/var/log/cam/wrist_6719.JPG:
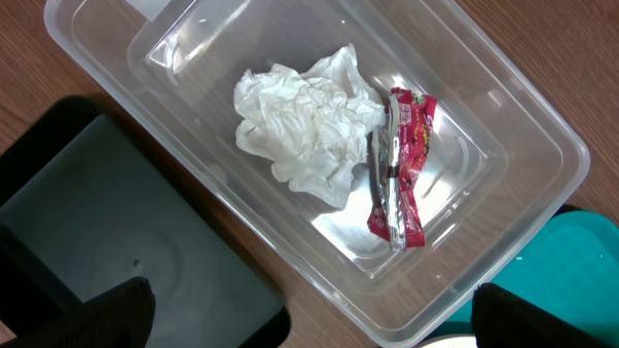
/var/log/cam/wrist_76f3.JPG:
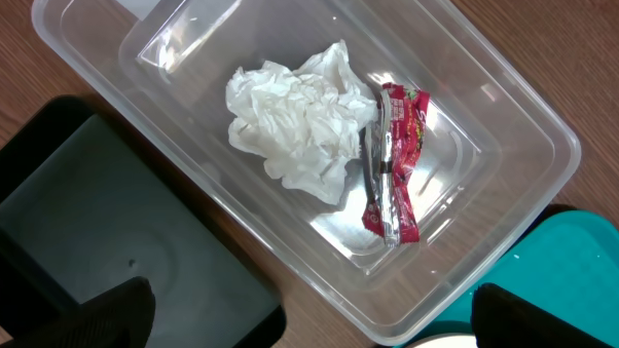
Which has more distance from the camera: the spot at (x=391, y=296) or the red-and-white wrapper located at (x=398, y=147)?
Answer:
The spot at (x=391, y=296).
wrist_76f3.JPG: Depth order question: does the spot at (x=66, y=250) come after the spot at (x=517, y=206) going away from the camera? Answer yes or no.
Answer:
Yes.
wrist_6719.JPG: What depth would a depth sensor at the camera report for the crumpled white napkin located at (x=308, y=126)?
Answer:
Approx. 0.265 m.
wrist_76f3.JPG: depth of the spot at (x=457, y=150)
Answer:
Approx. 0.309 m.
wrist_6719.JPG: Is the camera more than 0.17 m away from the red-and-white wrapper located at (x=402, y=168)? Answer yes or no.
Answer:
Yes.
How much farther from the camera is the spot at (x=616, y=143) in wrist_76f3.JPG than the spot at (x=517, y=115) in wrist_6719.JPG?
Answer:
0.080 m.
